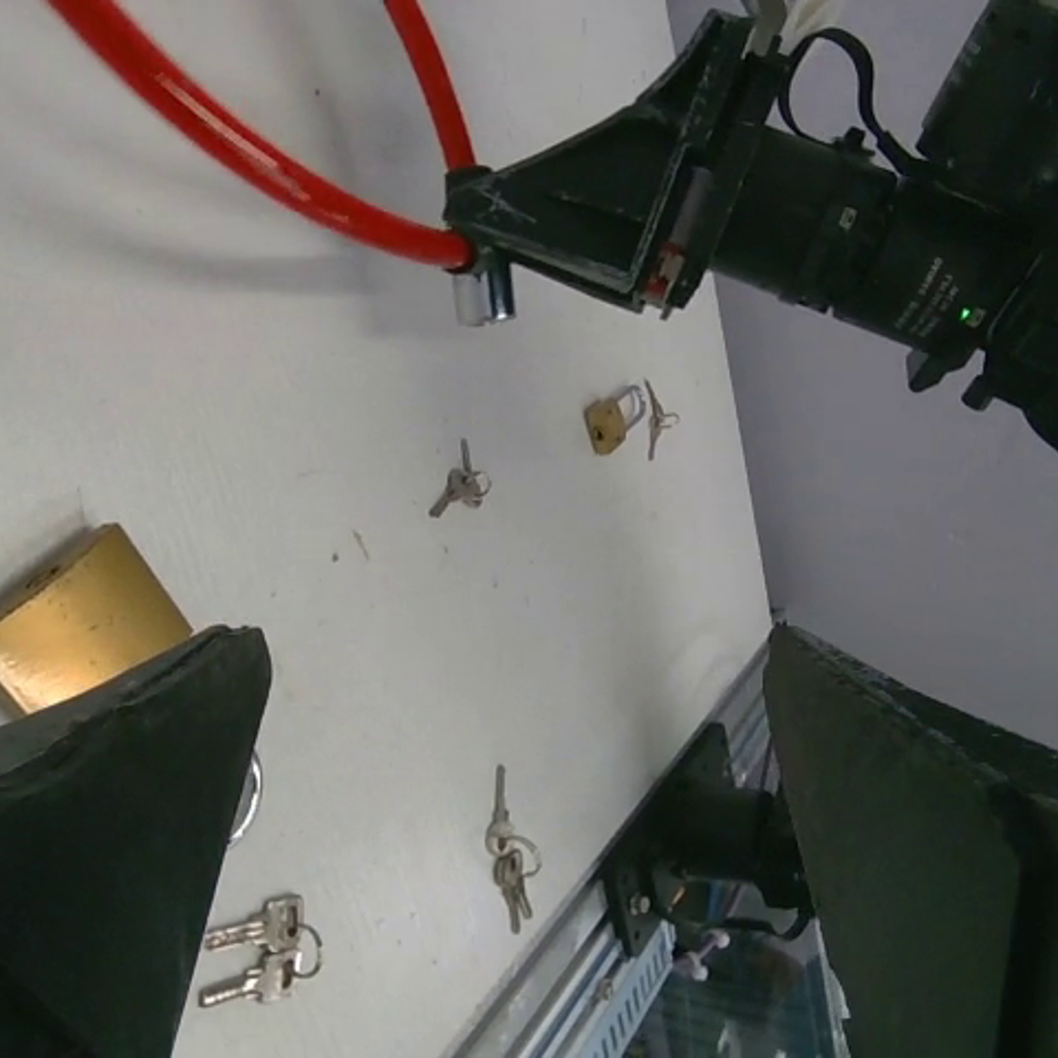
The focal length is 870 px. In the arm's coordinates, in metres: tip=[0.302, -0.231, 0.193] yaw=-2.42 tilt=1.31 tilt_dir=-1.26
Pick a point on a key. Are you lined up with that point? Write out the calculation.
Key: pixel (265, 981)
Going straight down, the gripper lands at: (35, 666)
Offset right in the image ≈ 0.105 m
Offset up in the image ≈ -0.107 m
Image right, in the arm's axes = (cos(yaw), sin(yaw)) = (cos(-2.42), sin(-2.42)) = (-0.751, -0.661)
Image up, in the arm's axes = (-sin(yaw), cos(yaw)) = (0.661, -0.751)
Move = offset right × image right + offset up × image up = 0.105 × (-0.751, -0.661) + (-0.107) × (0.661, -0.751) = (-0.150, 0.011) m
Target = tip + move = (0.302, -0.231) + (-0.150, 0.011) = (0.152, -0.220) m
Length of the move = √((-0.150)² + 0.011²) = 0.150 m
Lined up (within 0.02 m)? 0.150 ≥ 0.02, so no
